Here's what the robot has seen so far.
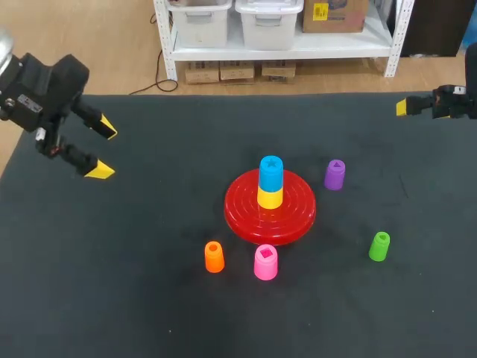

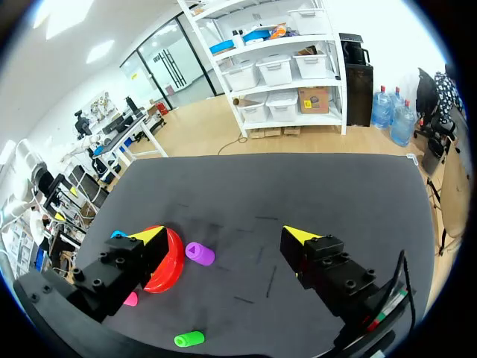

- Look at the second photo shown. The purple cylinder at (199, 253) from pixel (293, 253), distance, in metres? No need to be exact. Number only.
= 0.2
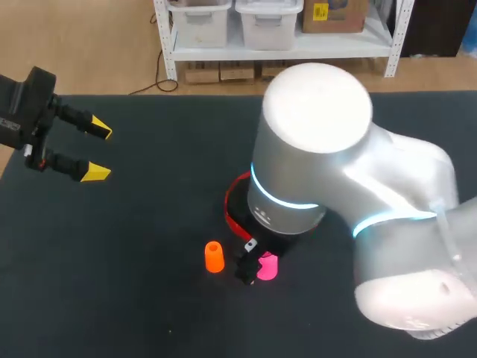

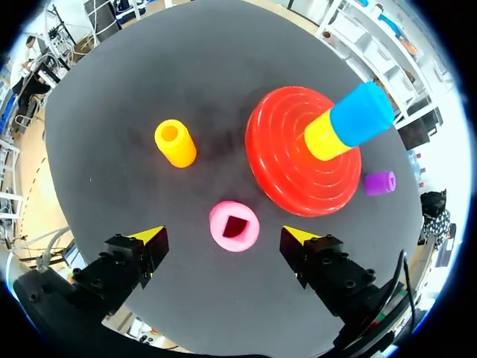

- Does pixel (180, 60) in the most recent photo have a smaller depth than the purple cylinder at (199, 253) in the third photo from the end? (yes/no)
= yes
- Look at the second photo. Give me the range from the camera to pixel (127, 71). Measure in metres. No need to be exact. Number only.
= 3.1
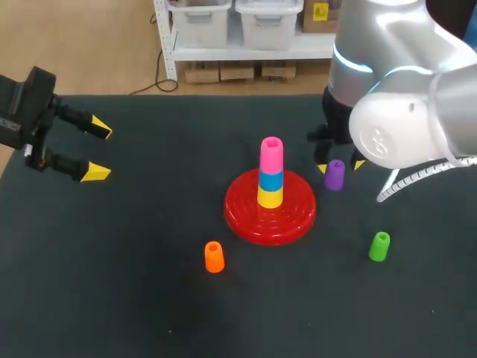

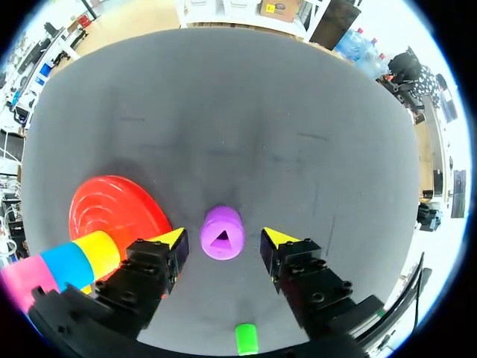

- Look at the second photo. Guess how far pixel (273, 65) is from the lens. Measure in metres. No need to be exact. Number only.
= 1.0
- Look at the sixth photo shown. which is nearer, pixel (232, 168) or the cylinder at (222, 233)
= cylinder at (222, 233)
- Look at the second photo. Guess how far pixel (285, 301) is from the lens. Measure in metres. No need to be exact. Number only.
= 0.2
